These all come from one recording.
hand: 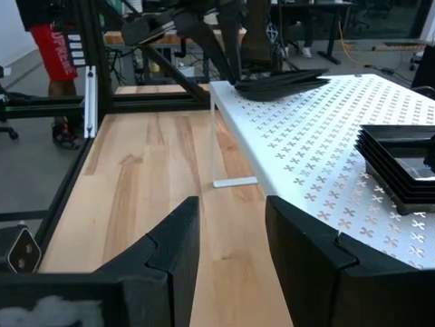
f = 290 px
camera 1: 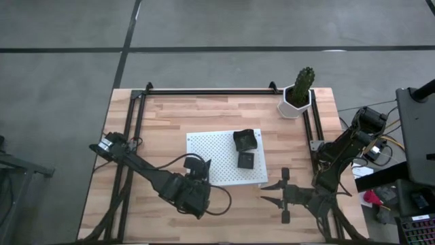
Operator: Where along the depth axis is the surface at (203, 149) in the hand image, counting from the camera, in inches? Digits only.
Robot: 20.6
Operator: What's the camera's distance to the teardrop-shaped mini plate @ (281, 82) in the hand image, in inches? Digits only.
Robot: 11.8
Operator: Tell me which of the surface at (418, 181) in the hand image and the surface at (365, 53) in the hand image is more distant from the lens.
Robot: surface at (365, 53) in the hand image
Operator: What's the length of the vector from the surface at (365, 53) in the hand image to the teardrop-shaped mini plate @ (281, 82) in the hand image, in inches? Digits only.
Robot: 189.7
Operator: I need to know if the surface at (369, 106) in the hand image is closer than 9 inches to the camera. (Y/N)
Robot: N
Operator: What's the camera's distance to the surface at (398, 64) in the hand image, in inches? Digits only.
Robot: 152.5
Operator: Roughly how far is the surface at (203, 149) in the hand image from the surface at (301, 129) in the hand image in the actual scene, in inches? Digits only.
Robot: 11.3
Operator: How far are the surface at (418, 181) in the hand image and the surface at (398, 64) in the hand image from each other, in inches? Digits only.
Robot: 179.1
